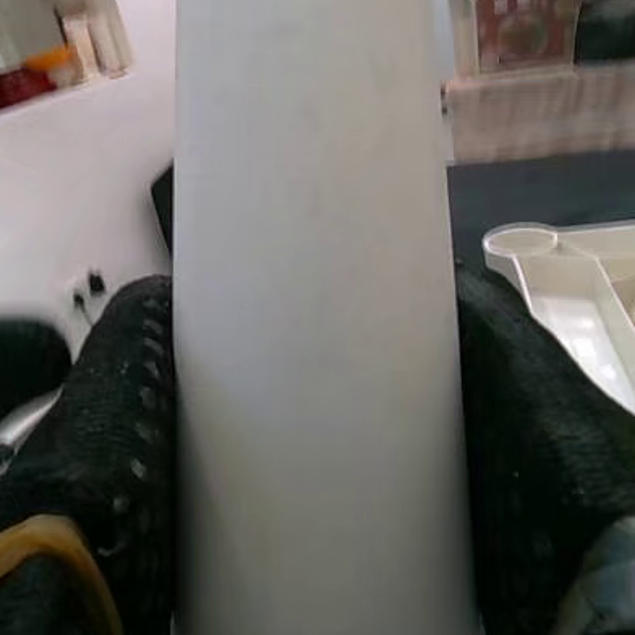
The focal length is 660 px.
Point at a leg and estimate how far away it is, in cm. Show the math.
Location: (313, 269)
Edges: (175, 289), (452, 284)
Apparent span = √((452 - 175)² + (289 - 284)²) = 277 px
Physical span ≈ 3.1 cm
Distance = focal length · physical span / apparent span = 660 · 3.1 / 277 = 7.4 cm
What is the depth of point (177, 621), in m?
0.072
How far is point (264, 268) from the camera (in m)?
0.070
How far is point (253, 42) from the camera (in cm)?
7.1
